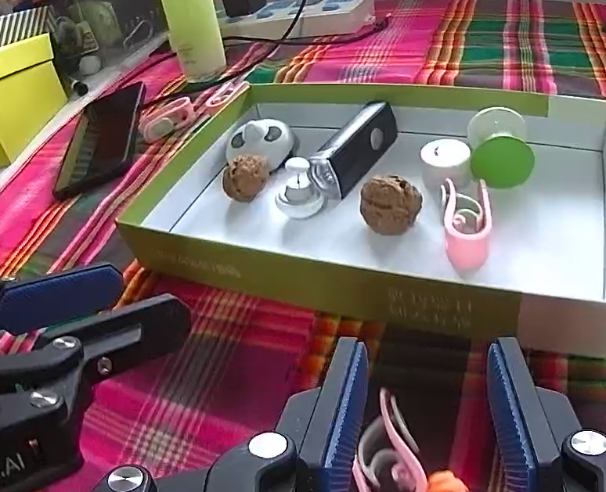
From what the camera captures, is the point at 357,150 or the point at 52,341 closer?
the point at 52,341

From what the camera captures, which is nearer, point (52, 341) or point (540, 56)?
point (52, 341)

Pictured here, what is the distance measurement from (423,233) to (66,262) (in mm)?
233

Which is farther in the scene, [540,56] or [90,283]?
[540,56]

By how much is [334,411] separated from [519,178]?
0.623 feet

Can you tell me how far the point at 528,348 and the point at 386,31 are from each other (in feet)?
1.260

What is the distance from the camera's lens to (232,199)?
0.930ft

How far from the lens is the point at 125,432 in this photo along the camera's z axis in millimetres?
196

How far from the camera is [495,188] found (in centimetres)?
24.0

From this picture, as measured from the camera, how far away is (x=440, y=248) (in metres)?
0.222

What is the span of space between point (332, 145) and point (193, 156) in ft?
0.303

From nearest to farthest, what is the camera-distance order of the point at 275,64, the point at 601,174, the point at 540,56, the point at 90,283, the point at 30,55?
the point at 90,283
the point at 601,174
the point at 540,56
the point at 275,64
the point at 30,55

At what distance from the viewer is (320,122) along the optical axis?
0.323m

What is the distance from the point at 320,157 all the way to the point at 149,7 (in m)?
0.566

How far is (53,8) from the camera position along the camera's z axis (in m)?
0.575

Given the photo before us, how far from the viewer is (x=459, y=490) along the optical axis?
12.6 cm

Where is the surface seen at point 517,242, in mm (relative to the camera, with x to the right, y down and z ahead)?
(101, -2, 211)

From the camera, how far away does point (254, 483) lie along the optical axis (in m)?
0.071

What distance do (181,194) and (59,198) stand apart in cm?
14.8

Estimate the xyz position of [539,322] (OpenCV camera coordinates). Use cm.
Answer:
(8.4, 2.9, 15.7)

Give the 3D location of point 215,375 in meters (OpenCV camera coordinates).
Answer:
(-0.040, 0.056, 0.206)

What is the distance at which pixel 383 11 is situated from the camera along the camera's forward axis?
1.654 ft

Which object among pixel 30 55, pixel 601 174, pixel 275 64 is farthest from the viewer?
pixel 30 55
